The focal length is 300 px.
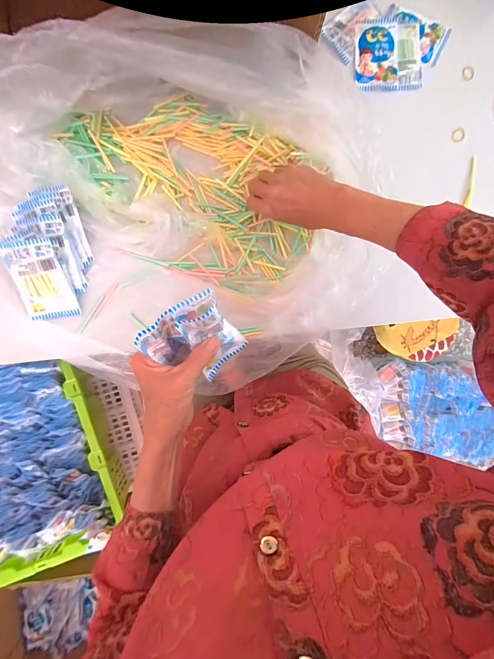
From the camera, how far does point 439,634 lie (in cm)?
16.4

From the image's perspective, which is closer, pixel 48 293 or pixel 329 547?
pixel 329 547

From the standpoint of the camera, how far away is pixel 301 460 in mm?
293

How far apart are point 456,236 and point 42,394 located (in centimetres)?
72.6

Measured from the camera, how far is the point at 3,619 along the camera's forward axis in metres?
0.800

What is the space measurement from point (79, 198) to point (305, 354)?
43.7cm

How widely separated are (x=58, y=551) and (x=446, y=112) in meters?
1.051

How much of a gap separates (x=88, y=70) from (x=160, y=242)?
0.201m

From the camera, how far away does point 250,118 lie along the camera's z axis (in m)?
0.417

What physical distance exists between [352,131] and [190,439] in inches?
19.47

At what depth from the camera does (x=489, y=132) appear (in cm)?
48.1

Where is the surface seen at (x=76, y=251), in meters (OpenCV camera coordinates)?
(-0.240, -0.110, 0.430)

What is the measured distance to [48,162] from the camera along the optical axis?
0.404 metres

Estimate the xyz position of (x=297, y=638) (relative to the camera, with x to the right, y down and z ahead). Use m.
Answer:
(0.030, 0.185, 0.183)

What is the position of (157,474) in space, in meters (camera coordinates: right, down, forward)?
(-0.092, 0.149, 0.314)

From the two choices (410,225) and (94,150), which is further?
(94,150)

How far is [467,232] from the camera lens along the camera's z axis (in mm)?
277

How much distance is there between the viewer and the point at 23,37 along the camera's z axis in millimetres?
313

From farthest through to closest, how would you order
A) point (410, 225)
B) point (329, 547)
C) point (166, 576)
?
point (410, 225) → point (166, 576) → point (329, 547)

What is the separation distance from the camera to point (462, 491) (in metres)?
0.207

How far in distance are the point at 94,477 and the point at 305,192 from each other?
0.645 m

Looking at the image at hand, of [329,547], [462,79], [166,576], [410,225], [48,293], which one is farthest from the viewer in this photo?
[462,79]
